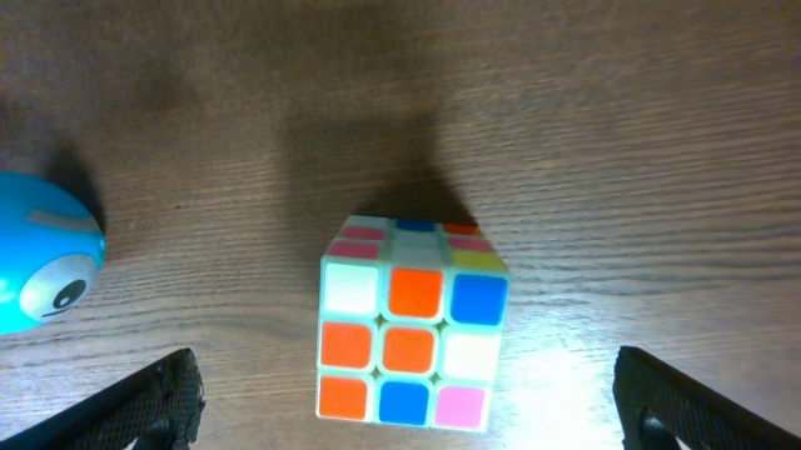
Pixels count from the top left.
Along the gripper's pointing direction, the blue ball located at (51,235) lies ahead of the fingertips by 2 inches.
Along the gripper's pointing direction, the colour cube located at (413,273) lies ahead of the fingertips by 1 inch.
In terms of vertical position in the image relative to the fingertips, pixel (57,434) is further down.
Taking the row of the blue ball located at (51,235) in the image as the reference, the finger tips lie below it.
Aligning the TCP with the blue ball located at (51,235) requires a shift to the left.
